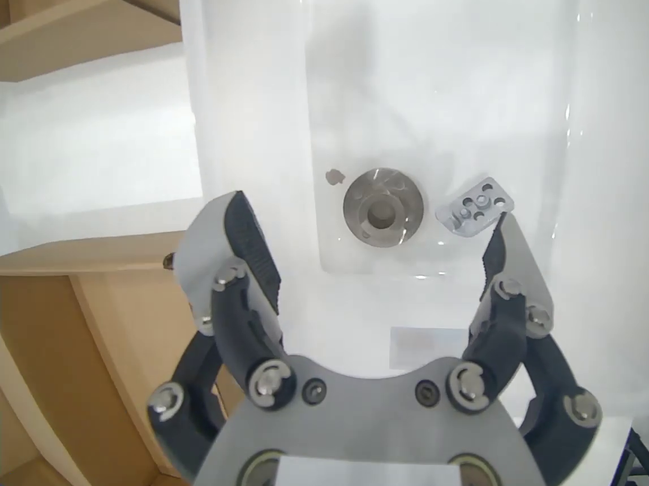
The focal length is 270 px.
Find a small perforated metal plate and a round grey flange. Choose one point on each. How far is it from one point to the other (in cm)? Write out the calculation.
Small perforated metal plate: pixel (475, 205), depth ≈ 18.1 cm
Round grey flange: pixel (382, 215), depth ≈ 18.9 cm
Difference across the image ≈ 6.2 cm
Depth difference = 18.9 − 18.1 = 0.8 cm
Distance = √(difference across the image² + depth difference²) = √(6.2² + 0.8²) = 6.3 cm
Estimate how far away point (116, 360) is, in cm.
25.5
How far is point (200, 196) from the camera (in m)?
0.203
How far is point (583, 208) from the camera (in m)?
0.176
